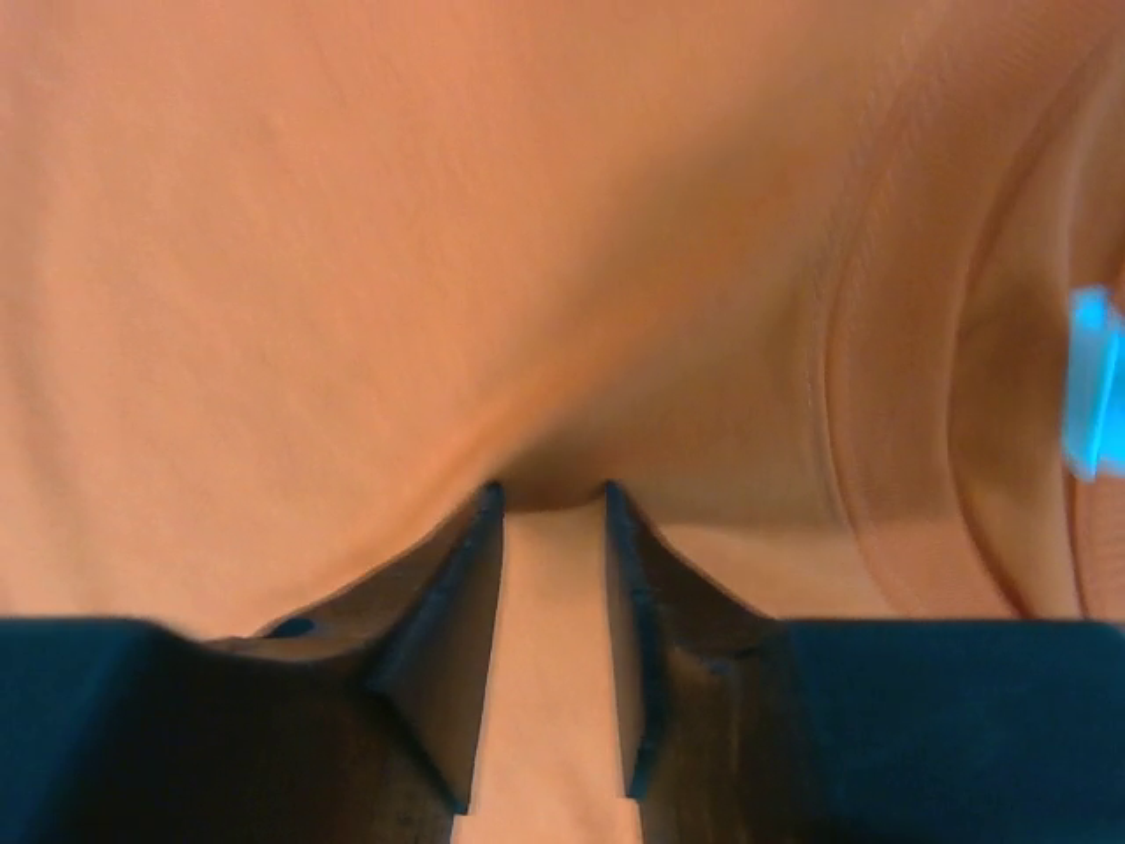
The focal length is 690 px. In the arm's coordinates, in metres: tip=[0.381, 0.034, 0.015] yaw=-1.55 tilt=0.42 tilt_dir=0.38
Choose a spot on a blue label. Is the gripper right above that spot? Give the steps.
Blue label: at (1092, 380)
Going straight down, the gripper lands at: (554, 497)
Offset right in the image ≈ 0.099 m
Offset up in the image ≈ 0.034 m
Image right, in the arm's axes = (cos(yaw), sin(yaw)) = (cos(-1.55), sin(-1.55)) = (0.021, -1.000)
Image up, in the arm's axes = (-sin(yaw), cos(yaw)) = (1.000, 0.021)
Move = offset right * image right + offset up * image up = 0.099 * (0.021, -1.000) + 0.034 * (1.000, 0.021) = (0.036, -0.098) m
New position = tip + move = (0.381, 0.034) + (0.036, -0.098) = (0.417, -0.064) m
Length of the move = sqrt(0.036^2 + (-0.098)^2) = 0.104 m
Lined up (within 0.02 m)? 0.104 >= 0.02, so no
